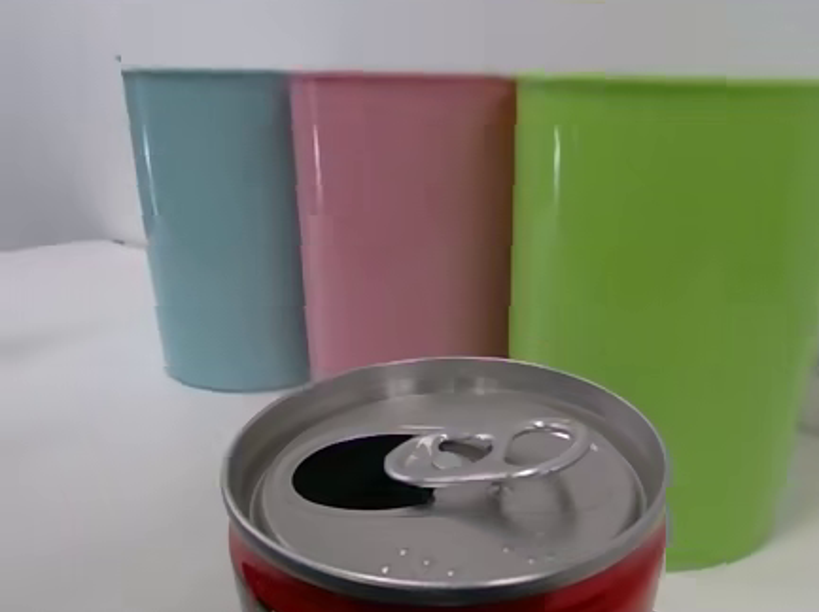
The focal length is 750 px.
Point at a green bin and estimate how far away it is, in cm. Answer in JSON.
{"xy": [700, 259], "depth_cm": 30.4}
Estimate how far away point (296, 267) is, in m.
0.52
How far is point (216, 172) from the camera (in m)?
0.48
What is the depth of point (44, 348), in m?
0.62
